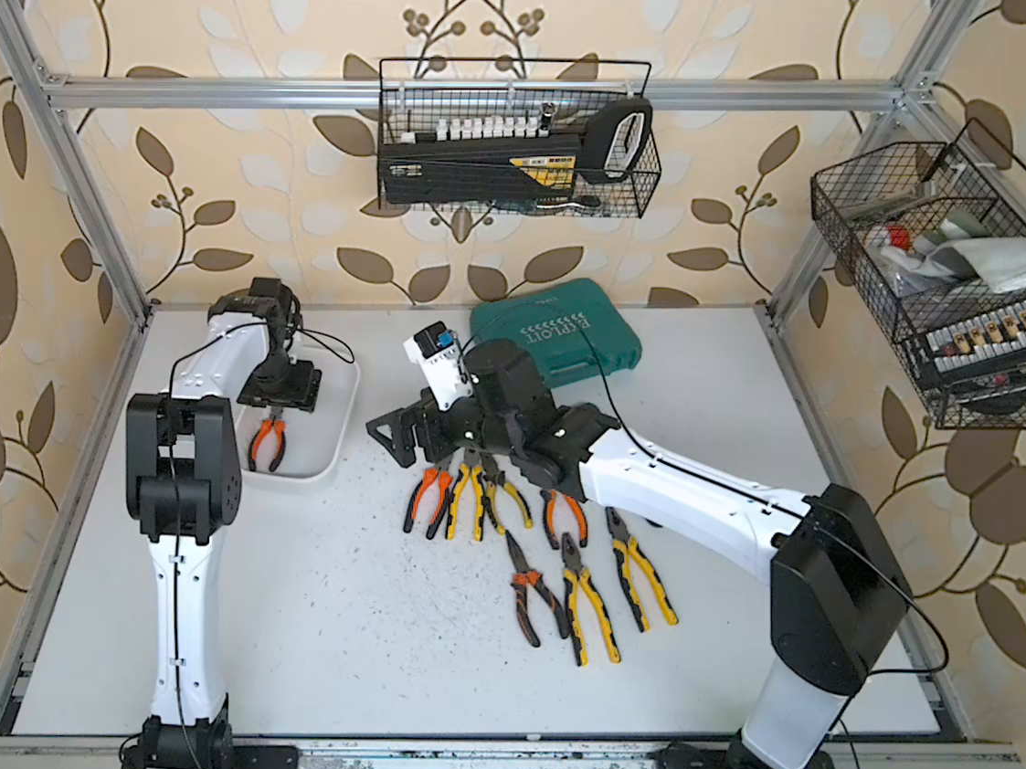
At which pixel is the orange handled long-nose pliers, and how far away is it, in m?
(523, 578), 0.903 m
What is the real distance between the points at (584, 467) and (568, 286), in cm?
66.9
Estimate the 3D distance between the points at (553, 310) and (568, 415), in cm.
52.9
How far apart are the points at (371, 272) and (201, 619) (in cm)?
71.5
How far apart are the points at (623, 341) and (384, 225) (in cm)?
44.4
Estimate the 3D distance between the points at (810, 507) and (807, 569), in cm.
5.9
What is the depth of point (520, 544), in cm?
93.9
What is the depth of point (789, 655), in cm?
49.9
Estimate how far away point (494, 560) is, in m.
0.928
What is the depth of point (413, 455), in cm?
76.0
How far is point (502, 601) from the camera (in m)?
0.891
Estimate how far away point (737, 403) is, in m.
1.104
